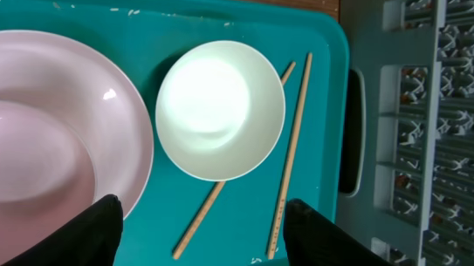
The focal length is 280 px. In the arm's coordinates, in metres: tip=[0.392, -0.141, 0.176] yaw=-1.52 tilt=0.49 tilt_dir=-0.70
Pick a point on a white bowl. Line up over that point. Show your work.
White bowl: at (219, 109)
Going straight down, the gripper lands at: (138, 129)
Gap right in the image ≈ 0.081 m
Gap up in the image ≈ 0.015 m
Image right, in the arm's axes = (cos(yaw), sin(yaw)) = (cos(-1.52), sin(-1.52)) = (0.051, -0.999)
Image up, in the arm's axes = (-sin(yaw), cos(yaw)) = (0.999, 0.051)
Move = gap right × image right + gap up × image up = 0.081 × (0.051, -0.999) + 0.015 × (0.999, 0.051) = (0.019, -0.080) m
Goal = tip + move = (0.392, -0.141) + (0.019, -0.080) = (0.411, -0.221) m
Length of the move = √(0.019² + (-0.080)²) = 0.082 m
Lined up before moving (within 0.02 m)? 0.082 ≥ 0.02, so no
